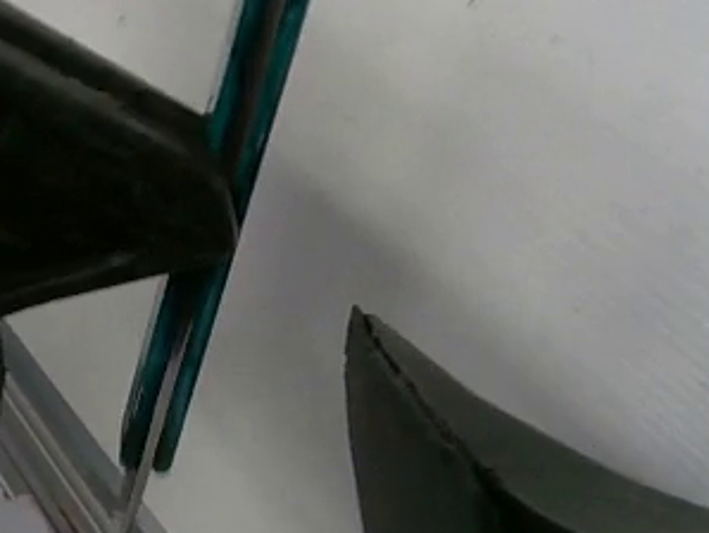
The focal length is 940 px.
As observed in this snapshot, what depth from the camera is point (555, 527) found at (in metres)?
0.073

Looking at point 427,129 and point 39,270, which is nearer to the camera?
point 39,270

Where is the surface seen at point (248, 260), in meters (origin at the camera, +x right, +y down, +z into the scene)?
(-0.035, -0.002, 0.303)

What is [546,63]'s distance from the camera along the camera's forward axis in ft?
0.821

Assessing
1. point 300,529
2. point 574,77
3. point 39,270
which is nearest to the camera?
point 39,270

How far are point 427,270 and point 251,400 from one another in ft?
0.250

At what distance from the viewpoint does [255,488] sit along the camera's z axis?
0.300m

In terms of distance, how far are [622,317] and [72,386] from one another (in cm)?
20.7

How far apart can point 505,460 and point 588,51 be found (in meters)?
0.174

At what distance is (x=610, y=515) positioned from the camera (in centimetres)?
7.8

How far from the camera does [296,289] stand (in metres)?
0.292

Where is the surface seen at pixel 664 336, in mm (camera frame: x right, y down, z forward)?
(72, 16, 234)

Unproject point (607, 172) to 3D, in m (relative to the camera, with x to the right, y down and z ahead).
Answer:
(0.062, -0.023, 0.241)

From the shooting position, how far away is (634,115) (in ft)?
0.781

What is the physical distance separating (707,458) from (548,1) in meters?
0.119

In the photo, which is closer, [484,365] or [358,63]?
[484,365]

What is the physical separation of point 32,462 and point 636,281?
24.5 centimetres

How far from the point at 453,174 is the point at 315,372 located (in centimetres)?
7.4

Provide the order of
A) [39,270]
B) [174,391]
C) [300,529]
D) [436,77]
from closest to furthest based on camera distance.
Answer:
[39,270]
[174,391]
[436,77]
[300,529]

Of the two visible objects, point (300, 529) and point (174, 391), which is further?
point (300, 529)

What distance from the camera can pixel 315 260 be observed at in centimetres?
28.8

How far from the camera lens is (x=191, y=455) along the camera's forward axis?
315 mm

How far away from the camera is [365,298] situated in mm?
279
